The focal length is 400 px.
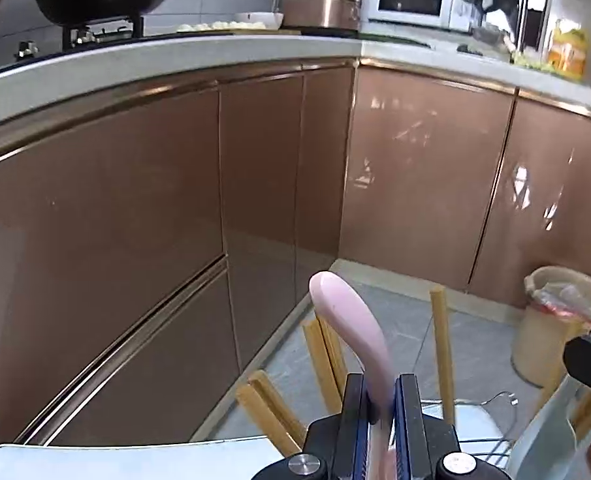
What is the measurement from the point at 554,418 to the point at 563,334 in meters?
0.875

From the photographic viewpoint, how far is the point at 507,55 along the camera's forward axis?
3.851ft

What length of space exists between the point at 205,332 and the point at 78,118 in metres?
0.470

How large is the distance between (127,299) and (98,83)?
293 millimetres

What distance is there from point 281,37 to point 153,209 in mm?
402

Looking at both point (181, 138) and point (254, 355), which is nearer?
point (181, 138)

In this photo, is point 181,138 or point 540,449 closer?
point 540,449

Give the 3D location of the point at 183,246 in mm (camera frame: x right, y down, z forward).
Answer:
(-182, 8, 632)

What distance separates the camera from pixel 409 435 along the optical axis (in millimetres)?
83

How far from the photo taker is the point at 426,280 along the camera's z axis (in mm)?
1243

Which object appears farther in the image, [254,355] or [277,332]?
[277,332]

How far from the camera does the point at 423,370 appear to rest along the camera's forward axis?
1027mm

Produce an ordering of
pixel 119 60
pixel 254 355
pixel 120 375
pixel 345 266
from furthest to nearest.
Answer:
pixel 345 266, pixel 254 355, pixel 120 375, pixel 119 60

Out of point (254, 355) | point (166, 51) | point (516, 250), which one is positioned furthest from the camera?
point (516, 250)

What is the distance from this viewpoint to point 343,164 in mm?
1194

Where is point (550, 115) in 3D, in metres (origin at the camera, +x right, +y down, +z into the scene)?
(0.633, -0.344, 0.851)

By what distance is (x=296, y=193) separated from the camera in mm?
962

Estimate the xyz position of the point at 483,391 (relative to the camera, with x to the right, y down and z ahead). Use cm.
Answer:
(49.8, 41.0, 94.4)

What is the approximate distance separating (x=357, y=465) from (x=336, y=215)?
1.202 m

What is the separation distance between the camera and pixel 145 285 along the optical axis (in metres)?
0.565

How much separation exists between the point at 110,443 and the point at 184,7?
1.211 metres

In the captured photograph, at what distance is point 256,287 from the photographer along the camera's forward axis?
895 mm

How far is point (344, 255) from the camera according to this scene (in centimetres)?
136.1
